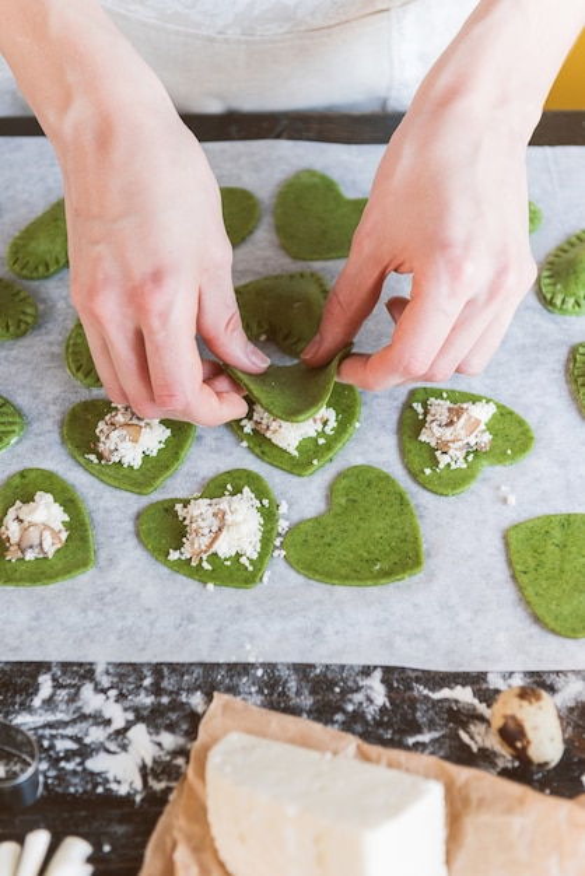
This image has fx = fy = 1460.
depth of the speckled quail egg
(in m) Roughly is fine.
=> 0.53
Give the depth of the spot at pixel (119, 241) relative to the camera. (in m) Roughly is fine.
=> 0.55
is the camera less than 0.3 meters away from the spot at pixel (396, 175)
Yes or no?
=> no
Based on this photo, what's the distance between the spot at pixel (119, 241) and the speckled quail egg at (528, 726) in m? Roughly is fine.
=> 0.23
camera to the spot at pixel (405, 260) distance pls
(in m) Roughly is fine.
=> 0.57
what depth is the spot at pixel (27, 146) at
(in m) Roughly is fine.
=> 0.72
